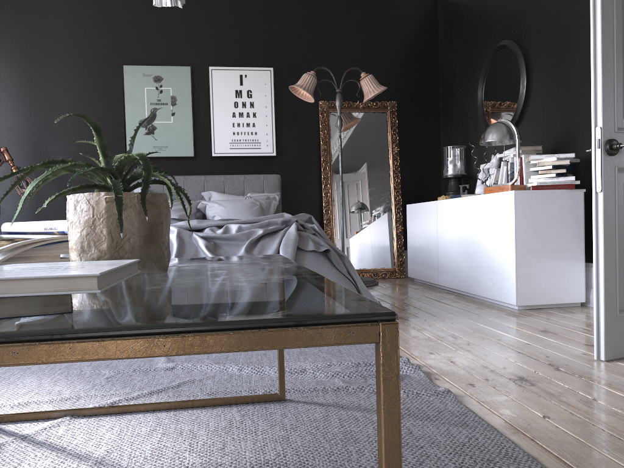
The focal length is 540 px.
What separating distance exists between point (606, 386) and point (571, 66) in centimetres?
301

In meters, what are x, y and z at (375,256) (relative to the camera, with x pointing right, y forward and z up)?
(0.78, 6.60, -0.14)

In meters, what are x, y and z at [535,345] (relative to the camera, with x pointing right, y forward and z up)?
(1.19, 2.88, -0.53)

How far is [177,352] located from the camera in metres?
0.59

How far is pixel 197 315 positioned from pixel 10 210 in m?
6.41

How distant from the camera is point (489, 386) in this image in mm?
2189

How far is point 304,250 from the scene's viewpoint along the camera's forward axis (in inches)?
154

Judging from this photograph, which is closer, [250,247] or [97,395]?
[97,395]

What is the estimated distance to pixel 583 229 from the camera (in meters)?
4.01

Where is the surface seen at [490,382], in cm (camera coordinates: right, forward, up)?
(74, 224, -57)

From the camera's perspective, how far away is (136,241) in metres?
1.24

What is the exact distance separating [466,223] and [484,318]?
4.02 feet

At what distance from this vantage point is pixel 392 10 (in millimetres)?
6734

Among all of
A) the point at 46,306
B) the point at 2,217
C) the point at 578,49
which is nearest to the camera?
the point at 46,306

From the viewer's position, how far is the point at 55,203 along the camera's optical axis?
20.3 feet

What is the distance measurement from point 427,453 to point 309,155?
17.6ft

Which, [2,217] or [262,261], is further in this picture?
[2,217]

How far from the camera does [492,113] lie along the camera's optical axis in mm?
5477

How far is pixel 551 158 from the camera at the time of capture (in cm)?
399

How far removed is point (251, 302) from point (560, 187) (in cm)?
379

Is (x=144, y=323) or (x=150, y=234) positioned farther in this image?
(x=150, y=234)

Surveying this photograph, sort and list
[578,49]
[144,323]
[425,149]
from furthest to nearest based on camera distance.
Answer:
[425,149]
[578,49]
[144,323]

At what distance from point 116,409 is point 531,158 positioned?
3396mm
